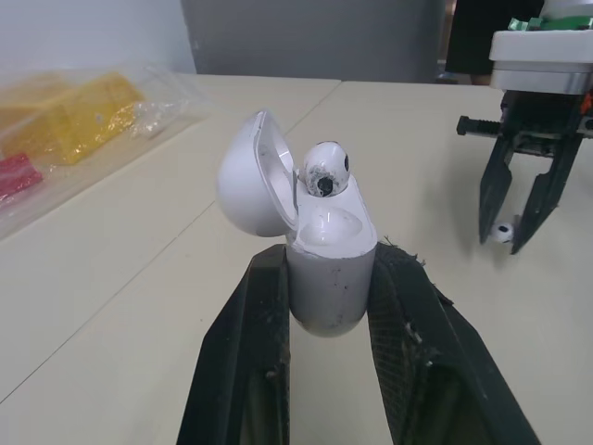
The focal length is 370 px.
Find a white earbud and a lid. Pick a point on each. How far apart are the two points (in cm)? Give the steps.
White earbud: at (326, 173), depth ≈ 8.5 cm
Lid: at (256, 197), depth ≈ 7.3 cm
Gap in the image plane ≈ 1.6 cm
Depth gap = 8.5 − 7.3 = 1.2 cm
Straight-line distance = √(gap in the image plane² + depth gap²) = √(1.6² + 1.2²) = 2.0 cm
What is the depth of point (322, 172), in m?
0.085
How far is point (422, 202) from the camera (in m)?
0.311
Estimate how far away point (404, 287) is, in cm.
6.9
